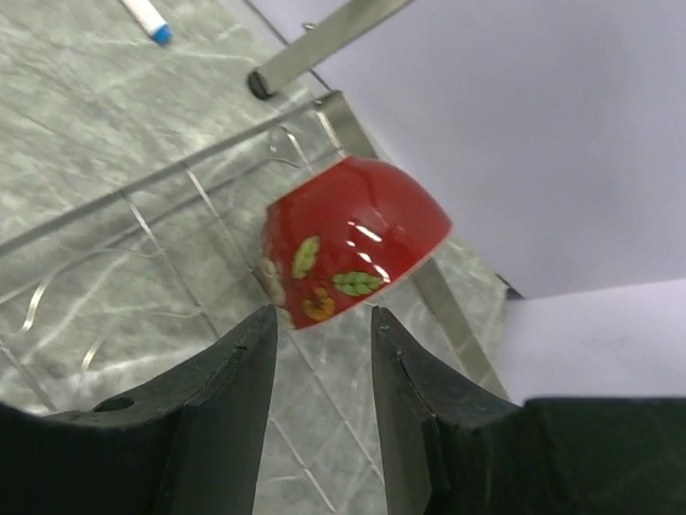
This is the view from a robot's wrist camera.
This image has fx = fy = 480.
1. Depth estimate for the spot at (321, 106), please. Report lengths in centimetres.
32.6 centimetres.
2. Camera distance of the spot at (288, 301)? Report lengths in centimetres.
Roughly 24.6 centimetres from the viewpoint.
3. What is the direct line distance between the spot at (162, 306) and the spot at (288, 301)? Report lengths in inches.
Just about 3.2 inches.
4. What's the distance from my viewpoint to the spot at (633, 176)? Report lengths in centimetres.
Close to 40.5 centimetres.
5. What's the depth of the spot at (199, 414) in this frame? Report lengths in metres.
Somewhere near 0.073 metres.
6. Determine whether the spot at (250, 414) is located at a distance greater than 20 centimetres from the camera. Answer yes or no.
No
